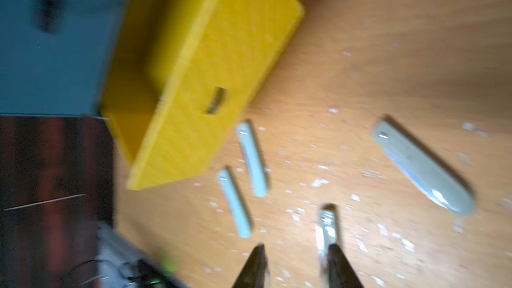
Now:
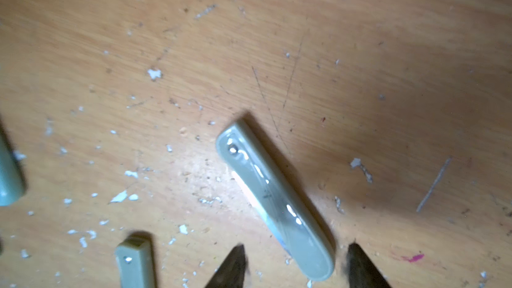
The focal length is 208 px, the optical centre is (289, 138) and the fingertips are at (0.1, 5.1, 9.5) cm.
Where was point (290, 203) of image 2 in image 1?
[427, 160]
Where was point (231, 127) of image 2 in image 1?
[379, 123]
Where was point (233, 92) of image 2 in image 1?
[376, 106]
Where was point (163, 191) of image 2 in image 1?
[341, 174]
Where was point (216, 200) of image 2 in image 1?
[375, 173]
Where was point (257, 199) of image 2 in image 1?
[402, 163]
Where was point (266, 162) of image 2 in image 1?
[404, 137]
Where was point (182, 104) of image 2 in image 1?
[348, 121]
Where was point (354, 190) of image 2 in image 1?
[475, 145]
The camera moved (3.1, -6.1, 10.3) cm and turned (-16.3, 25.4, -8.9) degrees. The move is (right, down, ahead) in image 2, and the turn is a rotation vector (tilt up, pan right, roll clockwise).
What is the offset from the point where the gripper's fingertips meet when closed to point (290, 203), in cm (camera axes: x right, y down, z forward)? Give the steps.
Match in image 1: (427, 160)
Lens distortion: small
Without the rotation = (427, 160) rotated by (16.3, -25.4, 8.9) degrees = (319, 112)
Parallax in y = 112 - 203 = -91 px
Pixels from centre = 112 - 138 = -26 px
Depth = (focal length · move down - pixels from centre · move ahead) / parallax = (208 · (-6.1) - (-26) · 10.3) / (-91) = (-1268.8 - (-267.8)) / (-91) = -1001 / (-91) = 11.0 cm
Right of the camera ≈ 0.1 cm
Down from the camera ≈ 3.2 cm
Offset = (right, down, depth) - fingertips = (0.1, 3.2, 11.0) - (0.1, 5.1, 9.5) = (0.0, -1.9, 1.5) cm
Is that point where the fingertips would close? no
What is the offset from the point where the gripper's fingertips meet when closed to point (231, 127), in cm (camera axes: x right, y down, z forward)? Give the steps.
Match in image 1: (379, 123)
Lens distortion: small
Without the rotation = (379, 123) rotated by (16.3, -25.4, 8.9) degrees = (289, 71)
Parallax in x = 289 - 231 = 58 px
Pixels from centre = 289 - 289 = 0 px
Depth = (focal length · move right - pixels from centre · move ahead) / parallax = (208 · 3.1 - 0 · 10.3) / 58 = (644.8 - 0) / 58 = 644.8 / 58 = 11.1 cm
Right of the camera = (x - centre x) · depth / focal length = (231 - 289) · 11.1 / 208 = -3.1 cm
Down from the camera = (y - centre y) · depth / focal length = (127 - 138) · 11.1 / 208 = -0.6 cm
Offset = (right, down, depth) - fingertips = (-3.1, -0.6, 11.1) - (0.1, 5.1, 9.5) = (-3.2, -5.7, 1.6) cm
Is that point where the fingertips would close? no
